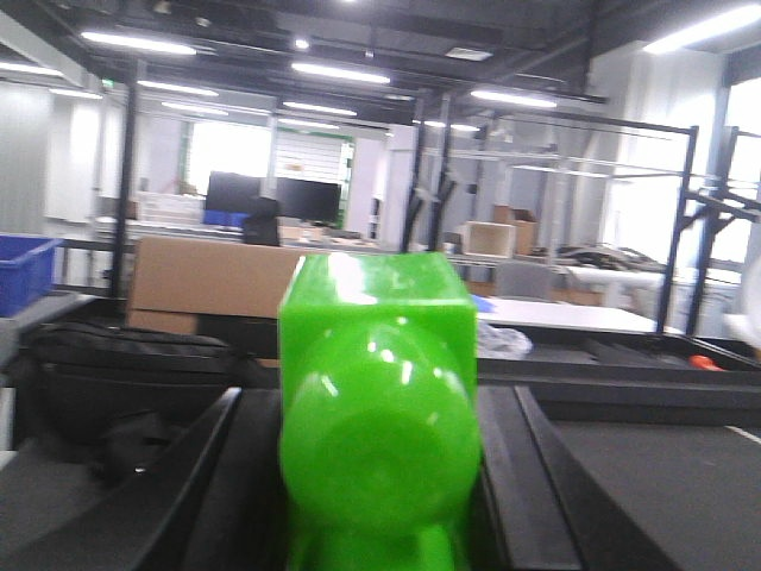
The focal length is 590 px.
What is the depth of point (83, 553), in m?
0.07
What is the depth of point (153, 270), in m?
0.97
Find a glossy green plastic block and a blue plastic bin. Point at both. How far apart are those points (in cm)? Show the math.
Glossy green plastic block: pixel (378, 345), depth ≈ 8.7 cm
Blue plastic bin: pixel (21, 271), depth ≈ 148.4 cm
Gap across the image ≈ 85.9 cm
Depth gap = 148.4 − 8.7 = 139.7 cm
Total distance = √(gap across the image² + depth gap²) = √(85.9² + 139.7²) = 164.0 cm
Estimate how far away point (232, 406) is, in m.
0.11
